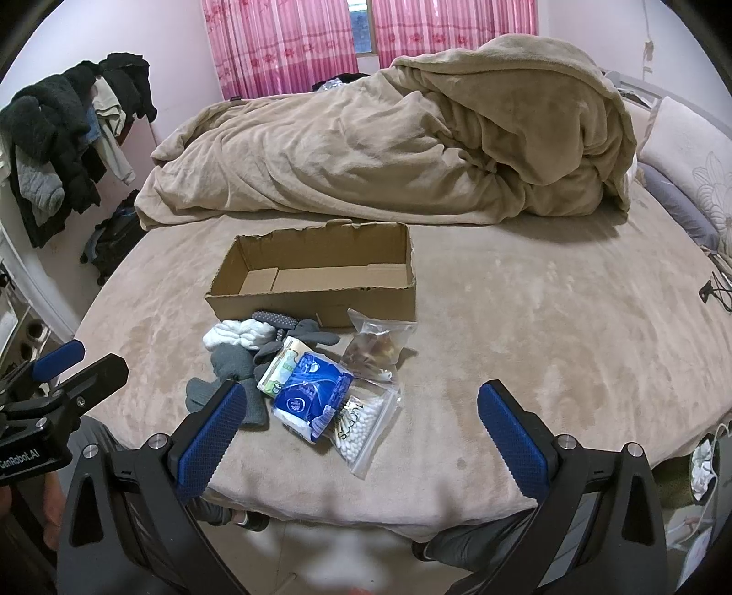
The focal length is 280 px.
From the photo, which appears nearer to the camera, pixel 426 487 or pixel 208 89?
pixel 426 487

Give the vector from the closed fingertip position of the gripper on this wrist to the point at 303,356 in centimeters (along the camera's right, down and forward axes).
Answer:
(-5.8, 1.9, 13.9)

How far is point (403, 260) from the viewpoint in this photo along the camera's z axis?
397 millimetres

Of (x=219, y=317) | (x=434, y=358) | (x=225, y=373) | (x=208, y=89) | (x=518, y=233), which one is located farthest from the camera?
(x=208, y=89)

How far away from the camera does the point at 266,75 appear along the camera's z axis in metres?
1.943

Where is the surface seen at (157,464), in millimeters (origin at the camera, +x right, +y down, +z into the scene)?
(-58, 47, 54)

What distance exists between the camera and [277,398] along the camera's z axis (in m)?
0.250

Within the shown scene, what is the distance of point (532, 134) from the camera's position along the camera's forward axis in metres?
0.320

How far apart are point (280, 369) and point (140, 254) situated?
1.905ft

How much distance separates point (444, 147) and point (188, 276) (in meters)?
0.517

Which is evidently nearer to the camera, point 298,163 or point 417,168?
point 417,168

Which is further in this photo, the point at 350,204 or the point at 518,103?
the point at 350,204

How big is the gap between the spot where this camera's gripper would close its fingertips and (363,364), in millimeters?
148

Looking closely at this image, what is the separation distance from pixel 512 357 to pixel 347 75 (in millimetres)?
1252

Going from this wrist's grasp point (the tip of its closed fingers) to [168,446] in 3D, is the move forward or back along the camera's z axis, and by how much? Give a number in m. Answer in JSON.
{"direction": "back", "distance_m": 0.066}

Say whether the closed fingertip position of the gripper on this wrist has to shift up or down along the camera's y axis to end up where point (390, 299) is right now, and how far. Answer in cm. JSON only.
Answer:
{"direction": "up", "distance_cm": 3.7}

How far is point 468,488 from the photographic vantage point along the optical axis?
0.214 metres

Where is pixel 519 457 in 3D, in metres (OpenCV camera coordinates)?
(0.051, 0.051, 0.071)

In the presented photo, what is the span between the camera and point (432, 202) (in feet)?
1.505

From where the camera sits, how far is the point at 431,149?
1.367ft

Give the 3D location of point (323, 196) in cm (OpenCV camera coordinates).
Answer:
(-7.0, -19.0, 48.8)

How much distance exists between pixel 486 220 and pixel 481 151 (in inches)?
5.39

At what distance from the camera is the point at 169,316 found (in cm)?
38.2

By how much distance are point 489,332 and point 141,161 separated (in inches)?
82.68

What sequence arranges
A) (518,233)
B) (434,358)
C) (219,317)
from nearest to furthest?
(434,358)
(219,317)
(518,233)

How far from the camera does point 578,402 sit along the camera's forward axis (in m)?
0.238

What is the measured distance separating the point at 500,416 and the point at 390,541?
69.0 cm
